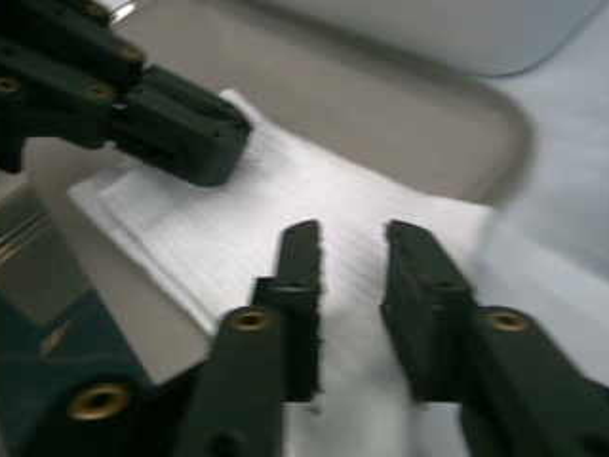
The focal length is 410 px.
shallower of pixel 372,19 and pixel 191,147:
Pixel 191,147
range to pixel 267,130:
204 millimeters
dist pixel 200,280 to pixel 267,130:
83 millimeters
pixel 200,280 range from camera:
163 millimeters
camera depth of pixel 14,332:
170 millimeters
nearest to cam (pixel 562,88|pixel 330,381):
Pixel 330,381
